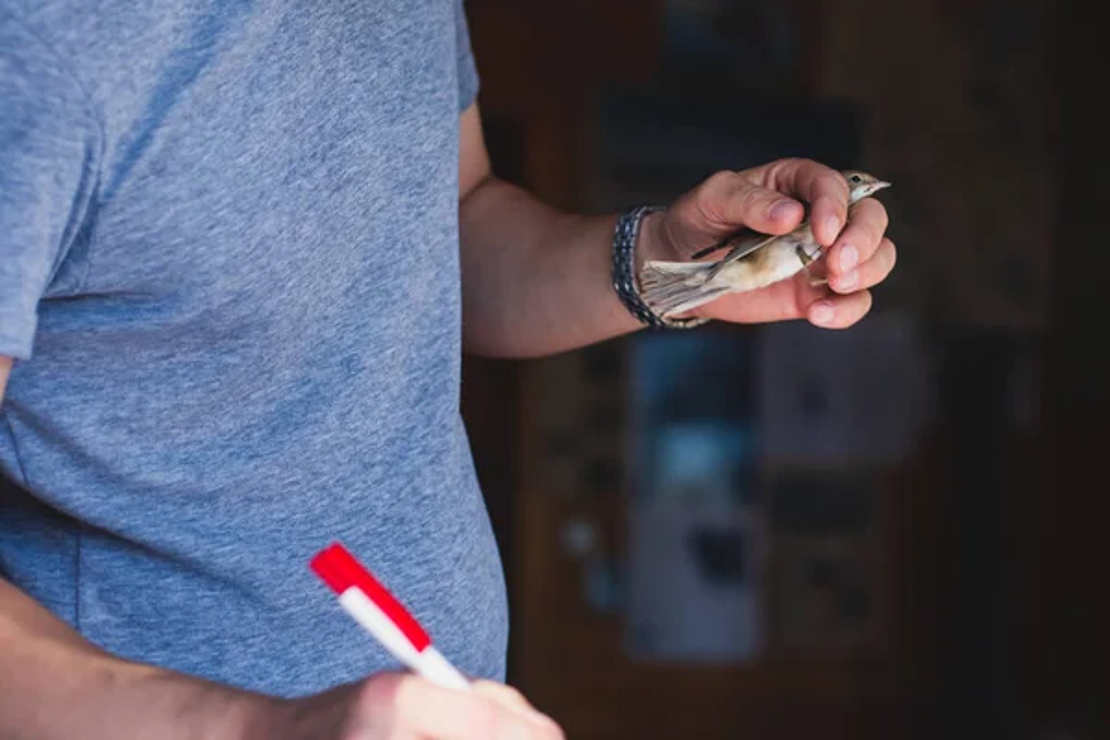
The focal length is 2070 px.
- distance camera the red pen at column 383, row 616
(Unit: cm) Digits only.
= 77.8
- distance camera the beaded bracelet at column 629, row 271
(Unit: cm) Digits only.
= 116.3
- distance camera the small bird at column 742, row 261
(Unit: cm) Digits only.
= 105.3
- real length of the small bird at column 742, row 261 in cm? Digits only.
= 13.6
